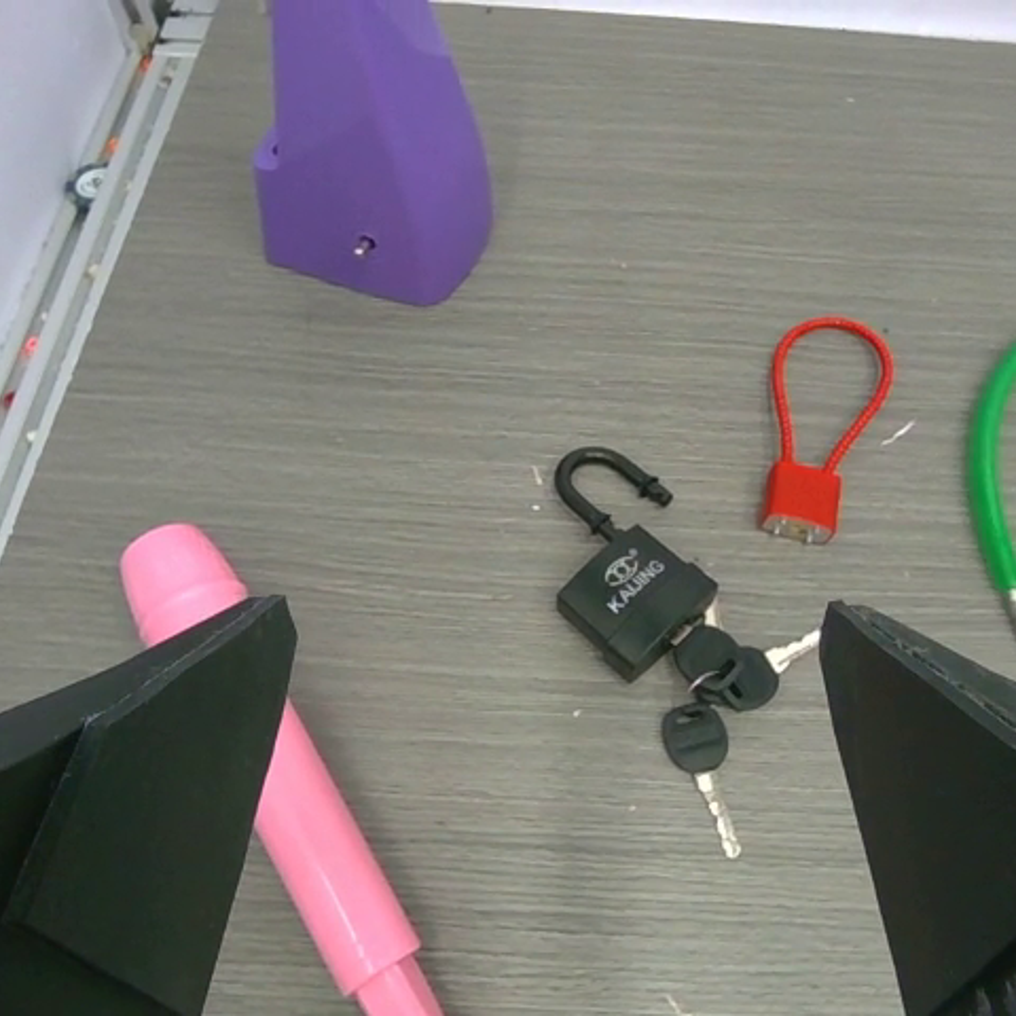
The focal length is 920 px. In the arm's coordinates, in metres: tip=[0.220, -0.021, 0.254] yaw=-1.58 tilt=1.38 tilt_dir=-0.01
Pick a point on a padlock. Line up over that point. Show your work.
Padlock: at (638, 602)
Going straight down, the gripper lands at: (542, 860)
Error right in the image ≈ 0.039 m
Error up in the image ≈ 0.100 m
Image right, in the arm's axes = (cos(yaw), sin(yaw)) = (cos(-1.58), sin(-1.58)) = (-0.009, -1.000)
Image up, in the arm's axes = (-sin(yaw), cos(yaw)) = (1.000, -0.009)
Move = error right × image right + error up × image up = 0.039 × (-0.009, -1.000) + 0.100 × (1.000, -0.009) = (0.100, -0.040) m
Goal = tip + move = (0.220, -0.021) + (0.100, -0.040) = (0.320, -0.061) m
Distance to move = √(0.100² + (-0.040)²) = 0.108 m
Lined up before moving (within 0.02 m)? 0.108 ≥ 0.02, so no
